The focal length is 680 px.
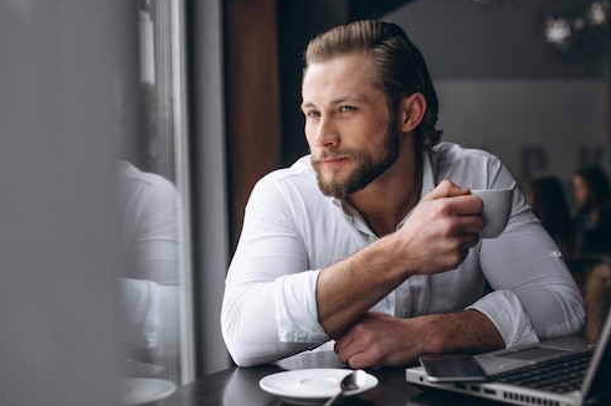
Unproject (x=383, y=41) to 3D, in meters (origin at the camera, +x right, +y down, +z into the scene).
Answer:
(0.21, -0.44, 1.84)

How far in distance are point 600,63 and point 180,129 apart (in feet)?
14.6

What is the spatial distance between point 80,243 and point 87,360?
223mm

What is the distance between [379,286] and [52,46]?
73 centimetres

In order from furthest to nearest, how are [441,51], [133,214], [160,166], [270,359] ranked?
[441,51], [160,166], [133,214], [270,359]

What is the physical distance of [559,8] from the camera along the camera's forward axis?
17.9 feet

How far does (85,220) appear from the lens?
129 cm

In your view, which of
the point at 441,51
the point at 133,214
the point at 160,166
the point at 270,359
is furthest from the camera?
the point at 441,51

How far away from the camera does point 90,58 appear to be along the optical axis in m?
1.36

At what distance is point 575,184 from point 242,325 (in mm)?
4386

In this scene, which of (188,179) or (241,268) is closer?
(241,268)

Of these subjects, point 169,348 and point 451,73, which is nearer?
point 169,348

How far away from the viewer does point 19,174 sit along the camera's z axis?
1127mm

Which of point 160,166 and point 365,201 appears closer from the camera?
point 365,201

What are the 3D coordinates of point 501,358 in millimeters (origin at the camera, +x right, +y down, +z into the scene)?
(278, 221, 971)

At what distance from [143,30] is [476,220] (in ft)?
3.38

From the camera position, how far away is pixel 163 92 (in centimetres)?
204

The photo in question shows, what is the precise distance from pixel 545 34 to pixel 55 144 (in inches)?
198

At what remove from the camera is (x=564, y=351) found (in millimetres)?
1020

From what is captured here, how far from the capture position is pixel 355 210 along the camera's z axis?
5.33 ft

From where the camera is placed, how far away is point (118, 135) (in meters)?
1.48

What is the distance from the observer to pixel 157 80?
1972 mm

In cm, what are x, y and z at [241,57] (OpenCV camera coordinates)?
(-22, -50, 232)
